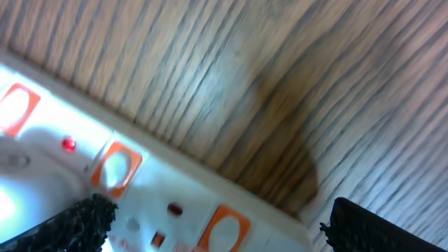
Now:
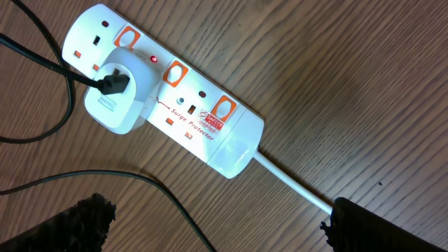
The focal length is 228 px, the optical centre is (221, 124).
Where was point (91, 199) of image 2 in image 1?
on the gripper
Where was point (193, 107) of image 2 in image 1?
[160, 236]
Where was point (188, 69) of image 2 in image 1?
[142, 157]
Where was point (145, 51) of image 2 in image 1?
[50, 131]
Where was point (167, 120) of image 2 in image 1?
out of view
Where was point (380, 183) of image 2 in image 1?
out of view
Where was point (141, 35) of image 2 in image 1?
[42, 97]
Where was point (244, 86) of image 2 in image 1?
[262, 168]
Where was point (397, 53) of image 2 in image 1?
out of view
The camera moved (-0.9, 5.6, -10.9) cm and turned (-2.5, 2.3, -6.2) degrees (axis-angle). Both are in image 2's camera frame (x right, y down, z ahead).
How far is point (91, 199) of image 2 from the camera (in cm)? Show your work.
Same point in image 1: it moves with the camera, so can't triangulate
Estimated depth ≈ 8.4 cm
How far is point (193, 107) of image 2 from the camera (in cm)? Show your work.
Same point in image 1: (160, 236)
Lens distortion: small
Without the rotation = (160, 236) rotated by (2.5, -2.3, 6.2) degrees = (140, 218)
Disparity in y = 218 − 107 = 111 px
Pixels from centre = 218 − 124 = 94 px
Depth = (focal length × move down − pixels from centre × move ahead) ÷ disparity = (228 × 5.6 − 94 × (-10.9)) ÷ 111 = (1276.8 − (-1024.6)) ÷ 111 = 2301.4 ÷ 111 = 20.7 cm
